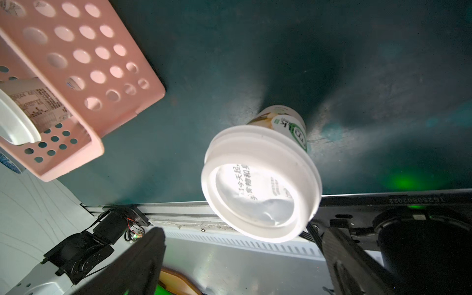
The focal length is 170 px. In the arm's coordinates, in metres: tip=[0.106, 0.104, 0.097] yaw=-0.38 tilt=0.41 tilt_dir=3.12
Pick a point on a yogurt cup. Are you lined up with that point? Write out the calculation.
Yogurt cup: pixel (261, 180)
Spot straight below the gripper: (247, 224)
Gap right in the image: about 0.005 m
Gap up in the image: about 0.033 m
Image right, in the arm's axes = (cos(yaw), sin(yaw)) = (cos(-0.38), sin(-0.38)) = (0.929, -0.371)
Image up, in the arm's axes = (-sin(yaw), cos(yaw)) = (0.371, 0.929)
Move = gap right * image right + gap up * image up = 0.005 * (0.929, -0.371) + 0.033 * (0.371, 0.929) = (0.017, 0.029) m
New position = tip + move = (0.106, 0.104) + (0.017, 0.029) = (0.123, 0.133) m
Length of the move = sqrt(0.017^2 + 0.029^2) = 0.034 m
Lined up (within 0.02 m)? 0.034 >= 0.02, so no
